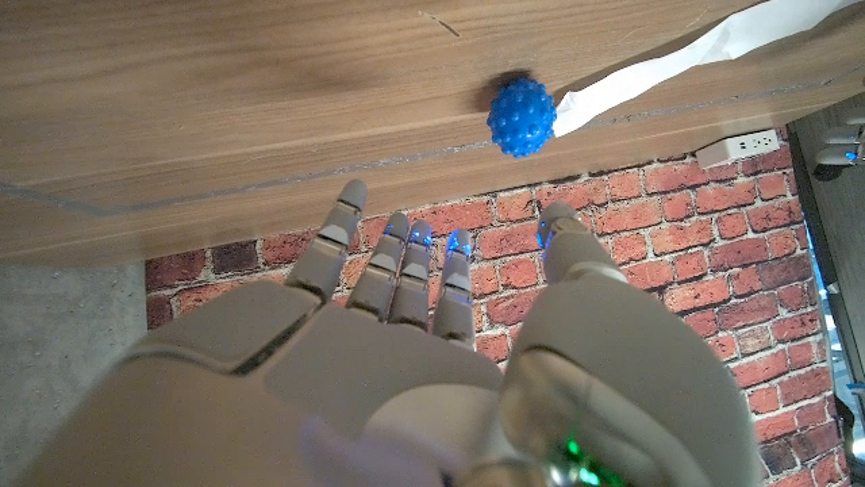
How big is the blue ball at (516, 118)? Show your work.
Actual size ≈ 5.6 cm
Endpoints: (489, 127), (555, 108)
Size in pixels = sqrt((555 - 489)^2 + (127 - 108)^2) = 69 px
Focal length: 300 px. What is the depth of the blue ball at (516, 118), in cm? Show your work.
Depth = focal length * actual size / size in pixels = 300 * 5.6 / 69 = 24.3 cm
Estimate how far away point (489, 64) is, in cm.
23.8
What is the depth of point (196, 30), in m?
0.149
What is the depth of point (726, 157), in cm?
71.7
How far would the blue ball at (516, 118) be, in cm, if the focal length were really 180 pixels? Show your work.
Depth = focal length * actual size / size in pixels = 180 * 5.6 / 69 = 14.6 cm
